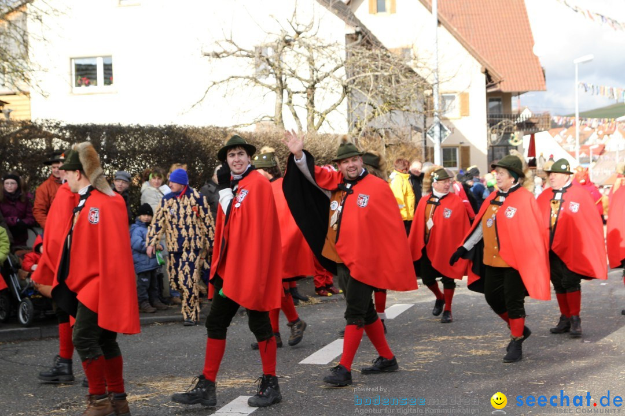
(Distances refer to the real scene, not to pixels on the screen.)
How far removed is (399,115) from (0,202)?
1392cm

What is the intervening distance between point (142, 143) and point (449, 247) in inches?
220

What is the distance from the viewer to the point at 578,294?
29.0 feet

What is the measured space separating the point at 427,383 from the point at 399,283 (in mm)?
886

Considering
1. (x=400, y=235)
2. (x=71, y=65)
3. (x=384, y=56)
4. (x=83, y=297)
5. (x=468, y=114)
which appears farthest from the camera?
(x=468, y=114)

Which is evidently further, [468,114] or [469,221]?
[468,114]

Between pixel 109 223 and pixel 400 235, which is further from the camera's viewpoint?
pixel 400 235

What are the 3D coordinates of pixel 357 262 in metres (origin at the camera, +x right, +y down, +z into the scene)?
(0.38, 0.46, 6.76)

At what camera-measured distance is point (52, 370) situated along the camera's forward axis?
22.9 ft

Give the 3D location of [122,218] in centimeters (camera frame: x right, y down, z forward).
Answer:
(-138, 8, 579)

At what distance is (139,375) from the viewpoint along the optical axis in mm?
7289

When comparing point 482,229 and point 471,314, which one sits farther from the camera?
point 471,314

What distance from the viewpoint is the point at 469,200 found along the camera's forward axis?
36.8 ft

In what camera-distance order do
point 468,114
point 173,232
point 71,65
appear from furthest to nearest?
point 468,114 → point 71,65 → point 173,232

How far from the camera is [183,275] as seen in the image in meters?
10.1

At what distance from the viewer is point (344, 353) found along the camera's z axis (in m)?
6.63

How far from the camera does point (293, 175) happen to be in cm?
709

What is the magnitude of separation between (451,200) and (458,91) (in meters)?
30.5

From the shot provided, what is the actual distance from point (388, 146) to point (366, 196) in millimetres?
15267

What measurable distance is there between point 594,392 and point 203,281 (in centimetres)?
686

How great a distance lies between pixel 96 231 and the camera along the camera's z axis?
5.68 m

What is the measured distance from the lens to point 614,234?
409 inches

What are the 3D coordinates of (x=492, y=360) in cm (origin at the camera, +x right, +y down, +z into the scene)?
(171, 145, 756)
